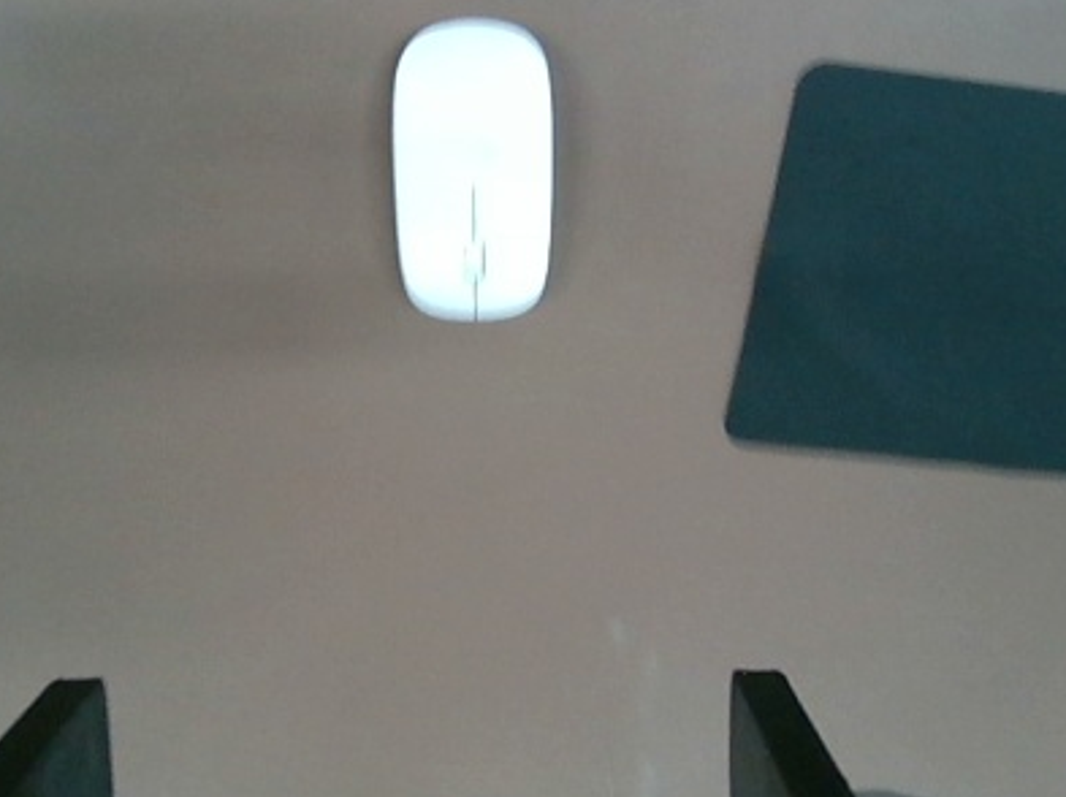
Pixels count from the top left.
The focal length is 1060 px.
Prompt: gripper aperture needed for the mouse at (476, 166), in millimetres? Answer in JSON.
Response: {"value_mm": 61}

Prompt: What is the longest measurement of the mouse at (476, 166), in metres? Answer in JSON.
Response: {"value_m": 0.116}

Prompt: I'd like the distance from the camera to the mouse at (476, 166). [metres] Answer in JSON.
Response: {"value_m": 0.394}

